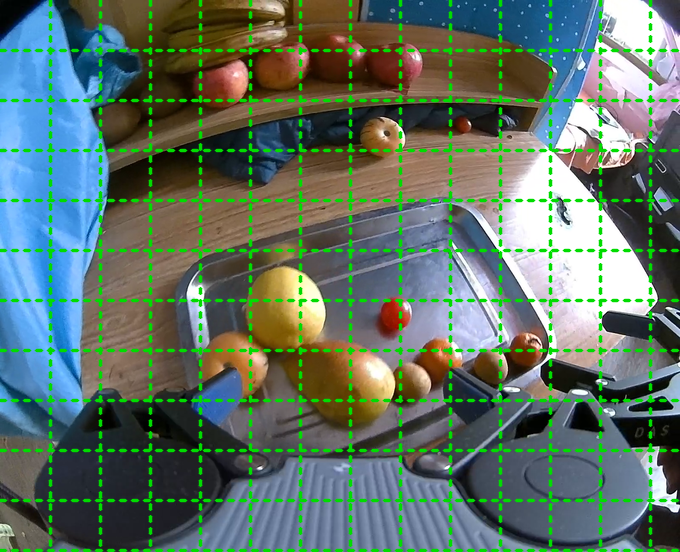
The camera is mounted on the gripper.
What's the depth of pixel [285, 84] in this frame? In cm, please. 29.4 centimeters
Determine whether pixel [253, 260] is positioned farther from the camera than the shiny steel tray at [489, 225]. no
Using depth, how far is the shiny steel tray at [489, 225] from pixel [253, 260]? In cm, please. 24.8 centimeters
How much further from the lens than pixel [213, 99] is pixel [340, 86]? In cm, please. 5.6 centimeters
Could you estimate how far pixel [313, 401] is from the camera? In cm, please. 19.7 centimeters
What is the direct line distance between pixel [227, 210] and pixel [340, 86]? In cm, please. 20.0 centimeters
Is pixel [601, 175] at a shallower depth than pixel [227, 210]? no
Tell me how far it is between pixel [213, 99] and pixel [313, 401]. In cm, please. 30.5 centimeters
